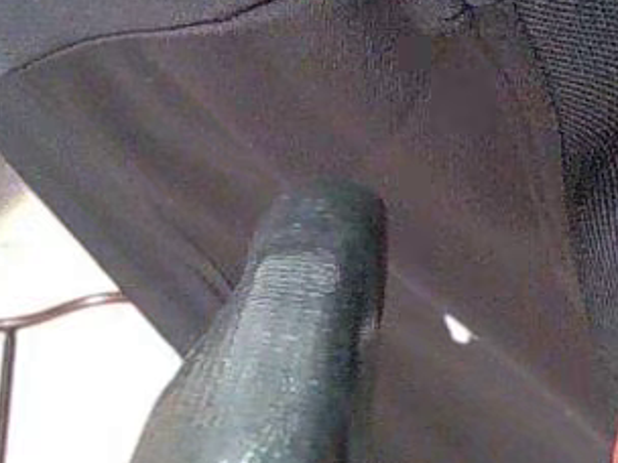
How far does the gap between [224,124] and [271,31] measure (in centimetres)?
2.9

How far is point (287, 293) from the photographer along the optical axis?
0.07 meters

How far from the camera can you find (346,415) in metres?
0.07

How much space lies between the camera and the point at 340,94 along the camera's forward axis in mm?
130

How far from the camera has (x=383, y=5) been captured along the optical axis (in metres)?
0.11

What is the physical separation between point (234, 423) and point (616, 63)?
0.05 m

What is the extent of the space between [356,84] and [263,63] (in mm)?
16

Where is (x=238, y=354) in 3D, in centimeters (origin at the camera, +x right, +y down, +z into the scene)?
(-0.5, 1.0, 6.7)

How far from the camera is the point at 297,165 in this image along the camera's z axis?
0.15 metres

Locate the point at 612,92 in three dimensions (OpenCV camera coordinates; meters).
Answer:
(0.031, -0.014, 0.080)

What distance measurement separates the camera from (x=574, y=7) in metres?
0.08

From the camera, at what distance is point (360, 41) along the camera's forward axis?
4.67 inches

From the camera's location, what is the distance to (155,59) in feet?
0.47

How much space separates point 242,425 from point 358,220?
35 millimetres

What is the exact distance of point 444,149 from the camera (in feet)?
0.41

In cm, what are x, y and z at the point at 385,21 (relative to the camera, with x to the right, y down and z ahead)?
(1.1, -3.0, 11.4)
